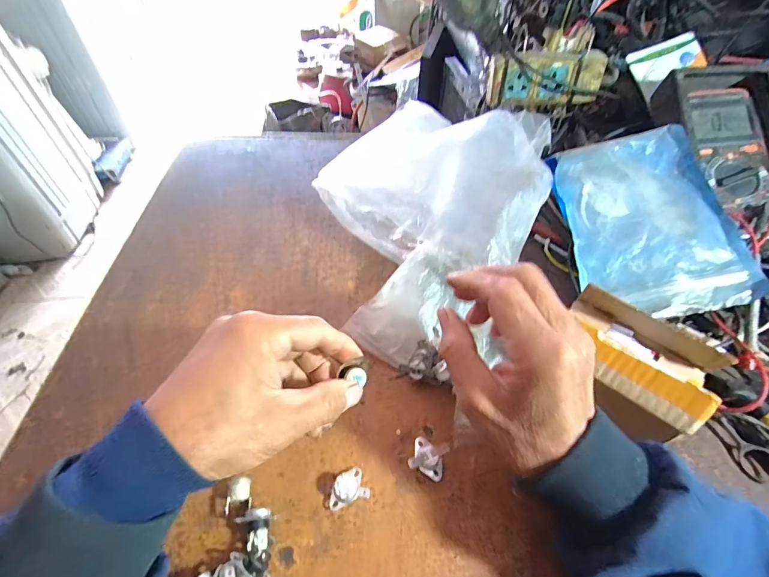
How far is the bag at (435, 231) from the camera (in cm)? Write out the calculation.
Endpoints: (408, 102), (407, 365)
Real size: about 28.5 cm
Size in pixels = sqrt((408 - 407)^2 + (365 - 102)^2) = 263 px
Focal length: about 390 px
Depth = focal length * real size / size in pixels = 390 * 28.5 / 263 = 42.3 cm
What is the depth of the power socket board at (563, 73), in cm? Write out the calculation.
Endpoints: (487, 80), (603, 77)
Real size: about 14.6 cm
Size in pixels = sqrt((603 - 487)^2 + (80 - 77)^2) = 116 px
Depth = focal length * real size / size in pixels = 390 * 14.6 / 116 = 49.1 cm
